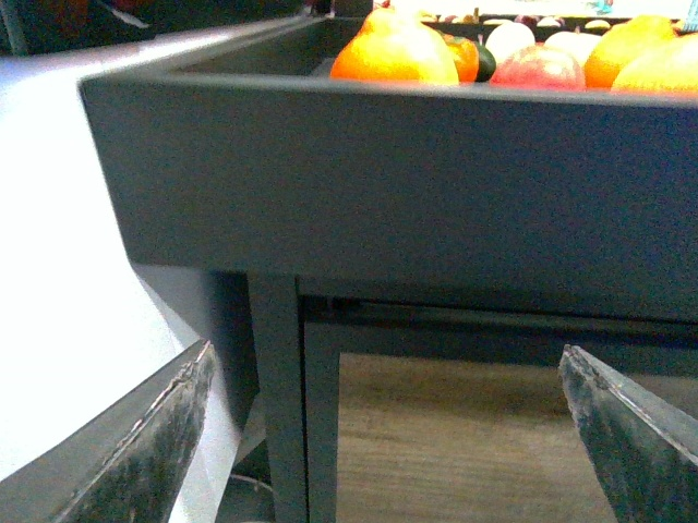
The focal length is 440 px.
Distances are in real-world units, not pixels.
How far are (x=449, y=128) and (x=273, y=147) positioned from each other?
72mm

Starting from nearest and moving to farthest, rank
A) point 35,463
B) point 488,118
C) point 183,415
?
point 35,463 → point 183,415 → point 488,118

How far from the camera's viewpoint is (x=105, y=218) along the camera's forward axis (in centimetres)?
21.6

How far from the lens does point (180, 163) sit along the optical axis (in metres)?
0.186

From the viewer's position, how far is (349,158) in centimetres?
18.0

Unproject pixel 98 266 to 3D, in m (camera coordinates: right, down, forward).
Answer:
(-0.124, 0.000, 0.215)

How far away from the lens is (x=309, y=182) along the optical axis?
18.6cm

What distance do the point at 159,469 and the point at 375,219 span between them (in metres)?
0.137

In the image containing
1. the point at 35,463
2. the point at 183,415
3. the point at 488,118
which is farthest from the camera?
the point at 488,118

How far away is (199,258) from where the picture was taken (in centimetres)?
20.9

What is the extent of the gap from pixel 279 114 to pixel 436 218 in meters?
0.079

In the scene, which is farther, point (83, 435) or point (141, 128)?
point (141, 128)

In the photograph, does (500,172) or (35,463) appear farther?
(500,172)

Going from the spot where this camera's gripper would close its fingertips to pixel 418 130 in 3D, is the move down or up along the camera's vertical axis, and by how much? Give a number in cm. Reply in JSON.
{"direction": "up", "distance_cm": 7.5}

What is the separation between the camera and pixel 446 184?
0.601 ft

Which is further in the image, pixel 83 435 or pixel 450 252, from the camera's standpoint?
pixel 450 252

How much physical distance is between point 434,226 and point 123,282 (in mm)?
165

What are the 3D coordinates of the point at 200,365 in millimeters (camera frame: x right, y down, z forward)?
(-31, 21, 92)

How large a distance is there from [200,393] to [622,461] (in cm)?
8.4

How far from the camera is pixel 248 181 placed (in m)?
0.188

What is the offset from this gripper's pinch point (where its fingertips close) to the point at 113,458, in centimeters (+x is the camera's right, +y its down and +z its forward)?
(-4.4, 0.8, -3.7)

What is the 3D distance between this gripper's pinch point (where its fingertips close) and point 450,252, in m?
0.108

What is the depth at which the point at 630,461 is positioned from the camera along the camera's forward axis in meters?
0.079

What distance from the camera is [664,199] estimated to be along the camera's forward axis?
18.0 centimetres

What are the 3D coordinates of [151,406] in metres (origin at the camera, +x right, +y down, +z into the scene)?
(-0.034, 0.025, 0.075)

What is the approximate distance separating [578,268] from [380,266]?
0.091m

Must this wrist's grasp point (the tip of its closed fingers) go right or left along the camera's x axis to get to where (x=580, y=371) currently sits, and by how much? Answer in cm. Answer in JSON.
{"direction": "right", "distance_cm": 4.1}
